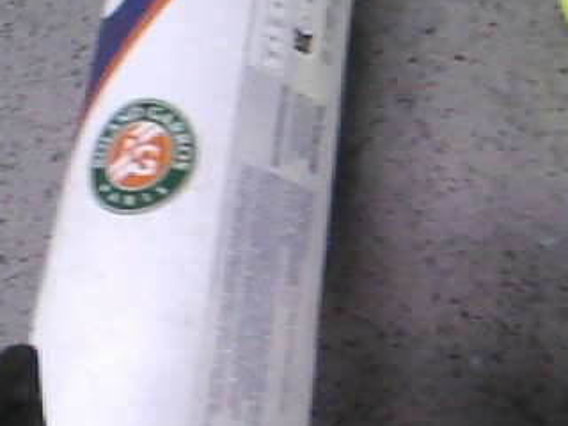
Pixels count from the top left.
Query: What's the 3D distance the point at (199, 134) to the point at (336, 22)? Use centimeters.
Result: ~5.8 centimeters
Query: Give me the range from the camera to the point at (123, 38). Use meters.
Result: Around 0.225 meters.
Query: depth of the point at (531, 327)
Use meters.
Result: 0.259 meters or so.
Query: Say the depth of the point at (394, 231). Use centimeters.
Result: The depth is 27.4 centimeters.
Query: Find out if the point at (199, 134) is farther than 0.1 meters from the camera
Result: yes
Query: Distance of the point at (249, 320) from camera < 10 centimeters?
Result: no
